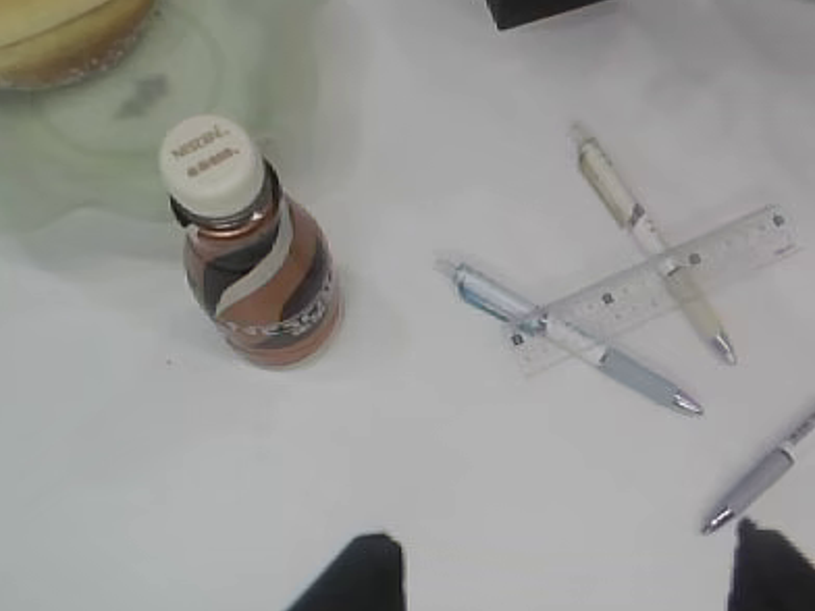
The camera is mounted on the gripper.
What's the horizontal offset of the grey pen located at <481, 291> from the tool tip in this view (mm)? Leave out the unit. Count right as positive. -39
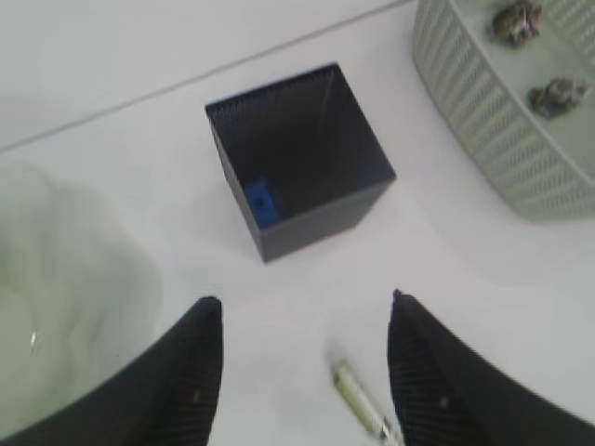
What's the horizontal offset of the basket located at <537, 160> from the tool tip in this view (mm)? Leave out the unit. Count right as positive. 134
